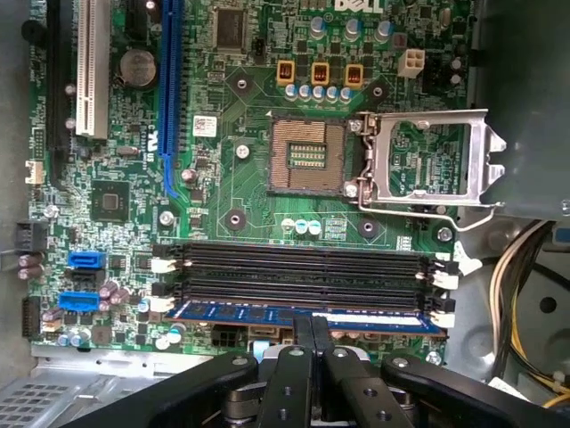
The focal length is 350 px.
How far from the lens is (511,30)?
0.171m

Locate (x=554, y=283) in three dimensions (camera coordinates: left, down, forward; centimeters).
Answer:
(-16.1, 3.9, 20.9)

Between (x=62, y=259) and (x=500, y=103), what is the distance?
25.2 cm

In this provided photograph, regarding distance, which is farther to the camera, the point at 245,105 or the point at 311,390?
the point at 245,105

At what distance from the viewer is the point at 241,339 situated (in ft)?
0.638

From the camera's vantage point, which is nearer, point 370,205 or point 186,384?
point 186,384

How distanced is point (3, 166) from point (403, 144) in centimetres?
21.5

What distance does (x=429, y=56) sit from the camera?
19.0 centimetres

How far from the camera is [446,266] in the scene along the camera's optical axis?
181 mm

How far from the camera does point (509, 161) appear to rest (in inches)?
6.46

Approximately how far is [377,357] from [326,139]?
0.128m

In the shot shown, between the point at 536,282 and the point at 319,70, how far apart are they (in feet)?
0.584

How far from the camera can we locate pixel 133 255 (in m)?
0.201

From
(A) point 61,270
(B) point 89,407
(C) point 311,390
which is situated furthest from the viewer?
(A) point 61,270

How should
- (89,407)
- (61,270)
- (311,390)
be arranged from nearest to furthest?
1. (311,390)
2. (89,407)
3. (61,270)

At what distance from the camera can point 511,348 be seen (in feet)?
0.657

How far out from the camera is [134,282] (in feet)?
0.663

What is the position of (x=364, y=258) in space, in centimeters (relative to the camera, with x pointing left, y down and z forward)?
(-4.4, 2.2, 19.5)

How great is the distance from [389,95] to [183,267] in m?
0.147

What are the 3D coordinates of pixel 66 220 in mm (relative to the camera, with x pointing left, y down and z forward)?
(126, 1, 200)

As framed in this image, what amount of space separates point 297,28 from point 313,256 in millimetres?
125

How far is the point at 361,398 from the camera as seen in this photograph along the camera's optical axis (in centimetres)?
8.4

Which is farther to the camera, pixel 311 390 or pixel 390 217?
pixel 390 217
